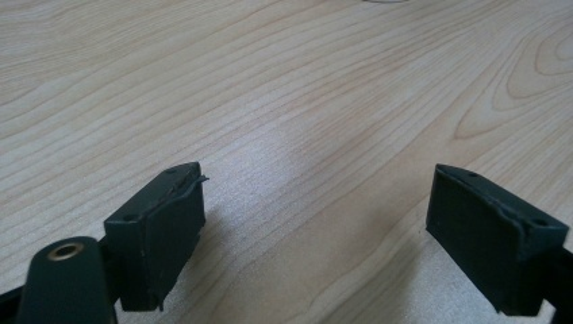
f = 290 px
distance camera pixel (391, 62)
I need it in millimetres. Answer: 154 mm
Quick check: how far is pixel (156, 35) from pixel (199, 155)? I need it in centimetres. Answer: 8.0 cm
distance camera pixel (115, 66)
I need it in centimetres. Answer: 13.9 cm
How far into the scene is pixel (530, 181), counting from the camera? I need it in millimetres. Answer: 121 mm
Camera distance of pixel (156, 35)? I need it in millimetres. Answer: 153 mm
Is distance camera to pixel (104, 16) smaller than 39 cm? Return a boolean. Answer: True
